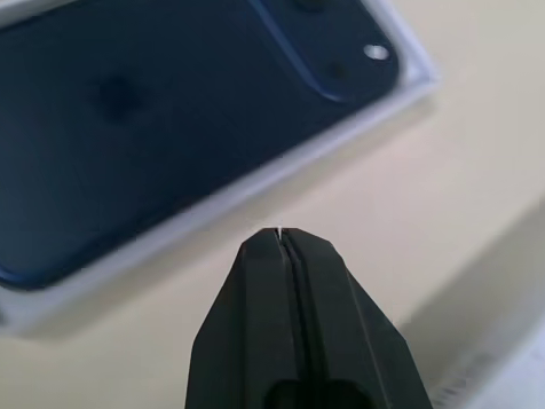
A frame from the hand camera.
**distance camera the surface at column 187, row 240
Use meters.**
About 0.139 meters.

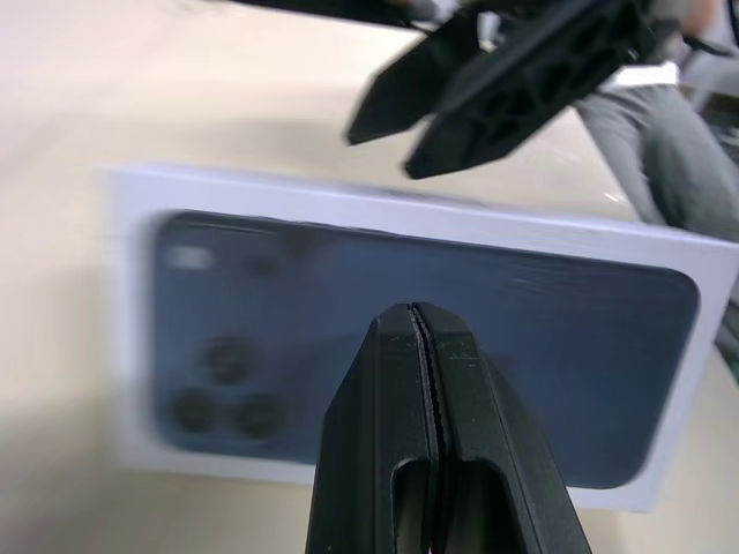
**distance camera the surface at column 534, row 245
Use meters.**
About 0.113 meters.

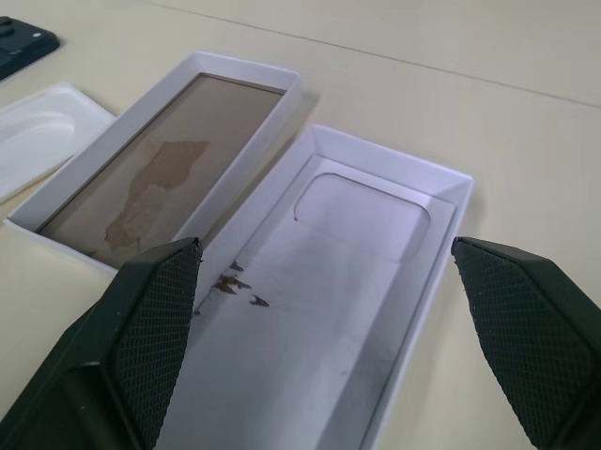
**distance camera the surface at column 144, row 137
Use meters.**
About 0.270 meters.

